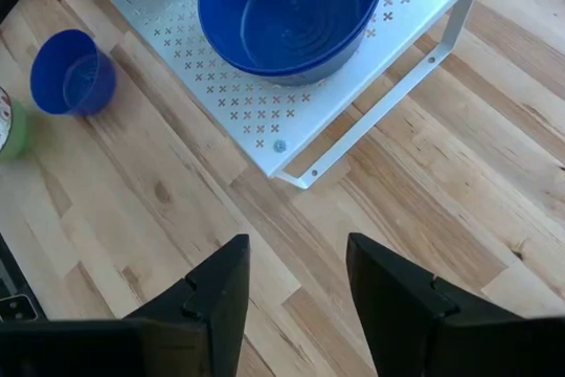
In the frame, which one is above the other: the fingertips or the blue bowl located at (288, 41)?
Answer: the blue bowl located at (288, 41)
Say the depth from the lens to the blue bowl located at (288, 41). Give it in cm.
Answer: 24.8 cm
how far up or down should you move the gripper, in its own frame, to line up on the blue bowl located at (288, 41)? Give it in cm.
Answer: up: 7.1 cm
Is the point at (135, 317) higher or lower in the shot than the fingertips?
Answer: lower
